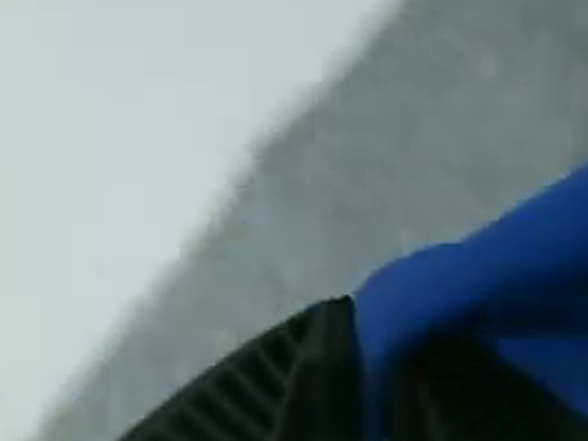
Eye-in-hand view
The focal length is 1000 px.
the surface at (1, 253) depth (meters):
0.41
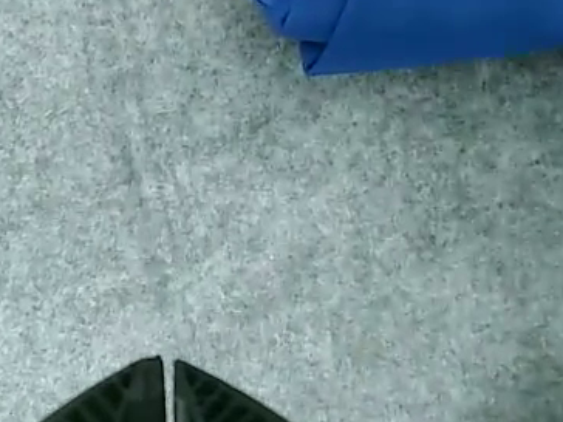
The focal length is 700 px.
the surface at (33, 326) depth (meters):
0.23
